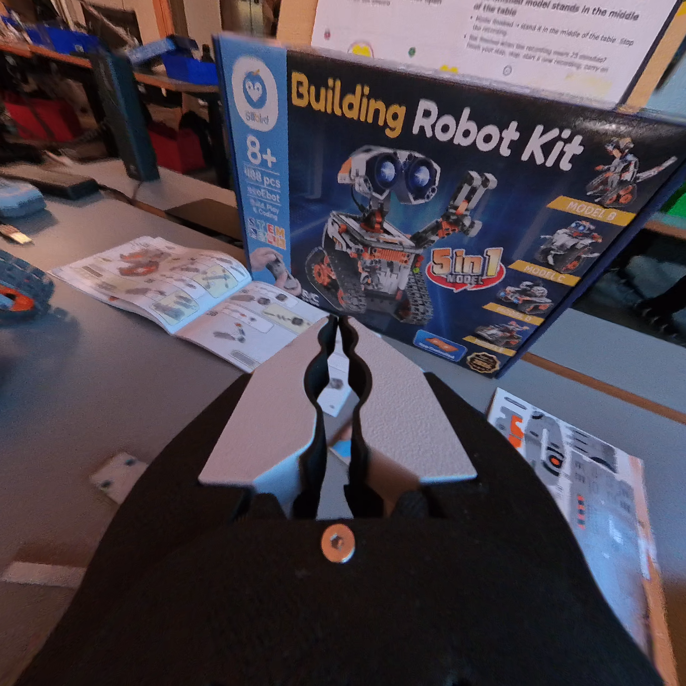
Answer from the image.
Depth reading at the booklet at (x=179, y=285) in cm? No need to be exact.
about 31 cm

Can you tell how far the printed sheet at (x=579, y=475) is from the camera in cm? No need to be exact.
about 24 cm

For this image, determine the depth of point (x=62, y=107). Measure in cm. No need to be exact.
about 260 cm

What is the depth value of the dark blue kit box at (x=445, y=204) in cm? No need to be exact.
about 22 cm

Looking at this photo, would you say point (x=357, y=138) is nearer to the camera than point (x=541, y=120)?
nope

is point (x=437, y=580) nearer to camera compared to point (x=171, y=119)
yep

